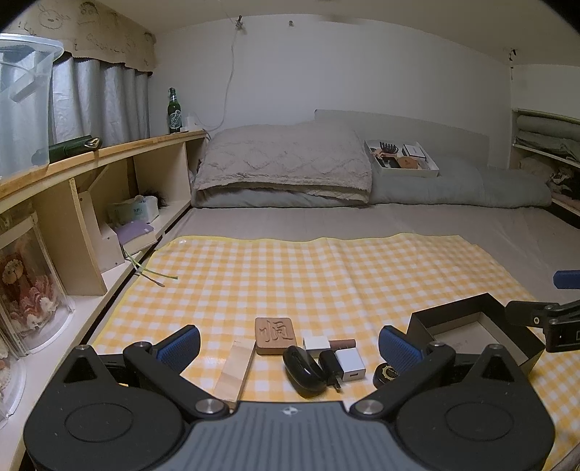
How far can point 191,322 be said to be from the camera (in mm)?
469

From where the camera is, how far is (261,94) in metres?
1.197

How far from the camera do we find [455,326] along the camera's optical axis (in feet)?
1.447

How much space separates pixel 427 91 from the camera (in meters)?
1.180

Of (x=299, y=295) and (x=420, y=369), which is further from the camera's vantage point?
(x=299, y=295)

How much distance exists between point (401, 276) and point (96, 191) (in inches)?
39.49

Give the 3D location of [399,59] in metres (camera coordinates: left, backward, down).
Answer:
(-0.619, -1.097, -1.154)

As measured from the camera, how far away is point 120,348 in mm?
379

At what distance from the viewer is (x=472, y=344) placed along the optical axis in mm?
404

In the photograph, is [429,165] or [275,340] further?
[429,165]

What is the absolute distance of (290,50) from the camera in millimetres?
1085

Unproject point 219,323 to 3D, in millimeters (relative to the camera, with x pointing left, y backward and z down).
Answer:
(127, -478, 107)

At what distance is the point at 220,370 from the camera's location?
37.6cm

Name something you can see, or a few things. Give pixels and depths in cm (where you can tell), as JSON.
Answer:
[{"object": "open black box", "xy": [475, 326], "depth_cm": 44.1}, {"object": "carved wooden block", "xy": [276, 335], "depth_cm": 43.7}, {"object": "round black tin", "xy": [386, 373]}, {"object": "black plug", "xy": [332, 366], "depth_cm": 37.0}, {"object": "brown tube", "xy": [343, 342], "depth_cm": 43.3}, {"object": "green bottle", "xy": [174, 111], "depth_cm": 115.0}]

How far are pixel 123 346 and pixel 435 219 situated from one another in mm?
1122

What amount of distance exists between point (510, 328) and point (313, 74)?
1.398 m

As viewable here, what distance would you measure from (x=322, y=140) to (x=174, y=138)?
0.601 metres

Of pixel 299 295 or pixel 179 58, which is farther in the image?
pixel 179 58
